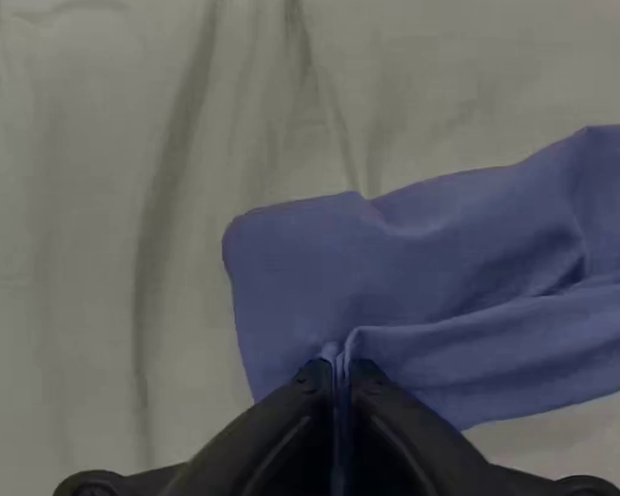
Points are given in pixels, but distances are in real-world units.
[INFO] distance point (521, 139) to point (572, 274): 8.8 centimeters
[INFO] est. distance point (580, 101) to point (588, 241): 12.3 centimeters
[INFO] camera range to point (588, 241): 10.6 centimeters
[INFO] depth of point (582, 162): 10.8 centimeters
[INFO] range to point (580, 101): 15.9 centimeters
